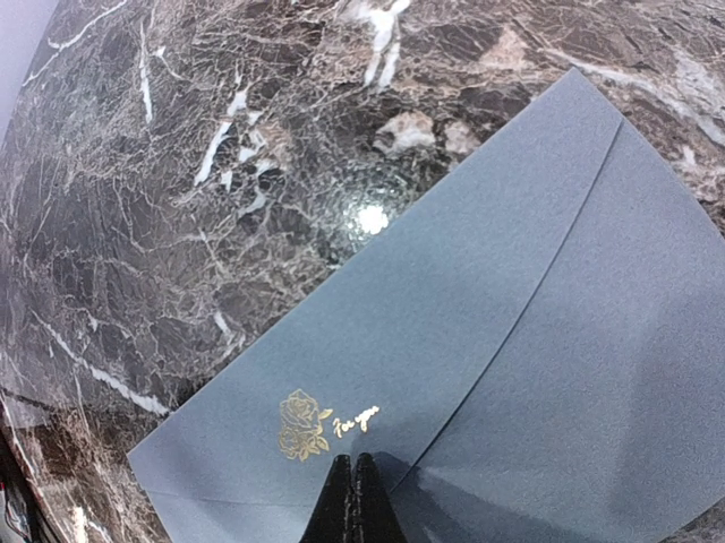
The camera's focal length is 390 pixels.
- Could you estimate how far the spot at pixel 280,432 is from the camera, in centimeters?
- 10.9 centimeters.
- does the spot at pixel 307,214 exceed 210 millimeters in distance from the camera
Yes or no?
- No.
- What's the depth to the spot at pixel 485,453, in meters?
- 0.082 meters.
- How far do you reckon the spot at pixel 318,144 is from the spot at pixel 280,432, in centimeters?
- 8.7 centimeters.
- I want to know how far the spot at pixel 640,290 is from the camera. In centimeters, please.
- 6.9 centimeters.
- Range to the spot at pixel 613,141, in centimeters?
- 7.4 centimeters.
